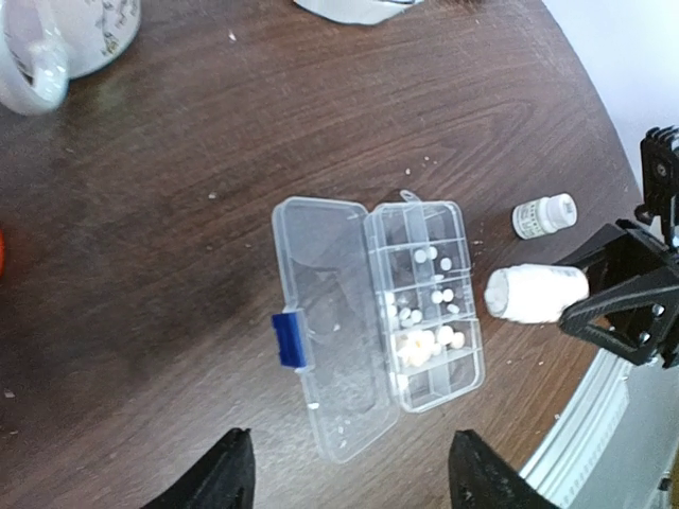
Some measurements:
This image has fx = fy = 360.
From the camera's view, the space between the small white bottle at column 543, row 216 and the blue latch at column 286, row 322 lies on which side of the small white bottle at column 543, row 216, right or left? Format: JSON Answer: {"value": "left"}
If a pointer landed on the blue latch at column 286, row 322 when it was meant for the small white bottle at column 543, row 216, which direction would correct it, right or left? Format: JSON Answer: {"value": "right"}
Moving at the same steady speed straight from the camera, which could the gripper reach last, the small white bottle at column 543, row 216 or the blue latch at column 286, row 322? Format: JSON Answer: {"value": "the small white bottle"}
